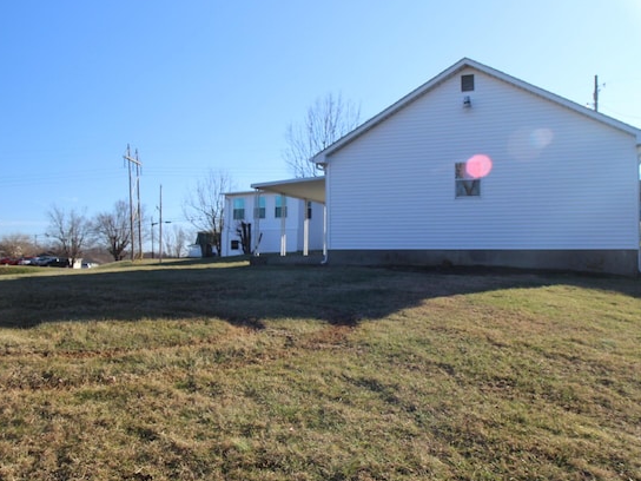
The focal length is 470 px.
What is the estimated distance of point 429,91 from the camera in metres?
14.2

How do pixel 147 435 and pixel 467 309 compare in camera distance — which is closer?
pixel 147 435

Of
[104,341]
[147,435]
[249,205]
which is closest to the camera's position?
[147,435]

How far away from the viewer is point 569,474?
10.6 feet

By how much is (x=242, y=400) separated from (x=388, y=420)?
1.24 m

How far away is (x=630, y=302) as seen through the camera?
29.2ft

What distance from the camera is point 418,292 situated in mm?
8874

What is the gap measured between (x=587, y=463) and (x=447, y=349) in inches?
87.3

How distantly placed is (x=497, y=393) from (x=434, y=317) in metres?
2.49

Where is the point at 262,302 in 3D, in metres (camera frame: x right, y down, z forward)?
(-0.97, 1.02, 7.76)

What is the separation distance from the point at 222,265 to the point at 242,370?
482 inches

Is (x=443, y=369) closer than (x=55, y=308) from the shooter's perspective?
Yes

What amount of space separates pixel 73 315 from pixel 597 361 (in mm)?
6511

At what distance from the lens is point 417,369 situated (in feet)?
16.1

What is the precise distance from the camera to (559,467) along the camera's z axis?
130 inches

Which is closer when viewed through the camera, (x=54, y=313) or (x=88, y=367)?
(x=88, y=367)

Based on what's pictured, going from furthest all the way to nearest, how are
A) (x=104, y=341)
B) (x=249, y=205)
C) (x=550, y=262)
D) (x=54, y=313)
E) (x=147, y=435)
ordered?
(x=249, y=205) → (x=550, y=262) → (x=54, y=313) → (x=104, y=341) → (x=147, y=435)

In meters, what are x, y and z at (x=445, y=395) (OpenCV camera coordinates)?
(1.14, 1.41, 4.32)

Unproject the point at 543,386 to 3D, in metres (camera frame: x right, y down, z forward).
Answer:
(2.15, 1.40, 4.61)

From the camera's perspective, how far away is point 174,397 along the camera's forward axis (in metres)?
4.01

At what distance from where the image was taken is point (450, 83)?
14.0 meters

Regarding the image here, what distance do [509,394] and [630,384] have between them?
1315mm

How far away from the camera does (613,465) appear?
336 cm
